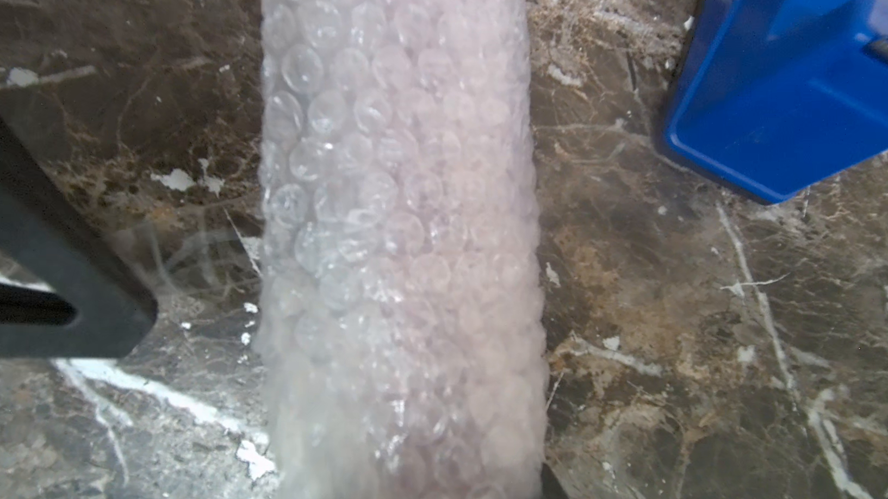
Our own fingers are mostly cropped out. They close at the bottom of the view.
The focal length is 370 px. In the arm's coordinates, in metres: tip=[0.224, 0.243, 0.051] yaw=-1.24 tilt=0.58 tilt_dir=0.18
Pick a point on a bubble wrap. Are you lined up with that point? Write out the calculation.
Bubble wrap: pixel (401, 10)
Going straight down, the gripper lands at: (435, 433)
Offset right in the picture ≈ -0.013 m
Offset up in the picture ≈ 0.103 m
Picture right, in the arm's axes = (cos(yaw), sin(yaw)) = (cos(-1.24), sin(-1.24)) = (0.325, -0.946)
Picture up, in the arm's axes = (-sin(yaw), cos(yaw)) = (0.946, 0.325)
Move = offset right × picture right + offset up × picture up = -0.013 × (0.325, -0.946) + 0.103 × (0.946, 0.325) = (0.093, 0.046) m
Goal = tip + move = (0.224, 0.243) + (0.093, 0.046) = (0.317, 0.289) m
Length of the move = √(0.093² + 0.046²) = 0.104 m
Lined up (within 0.02 m)? 0.104 ≥ 0.02, so no
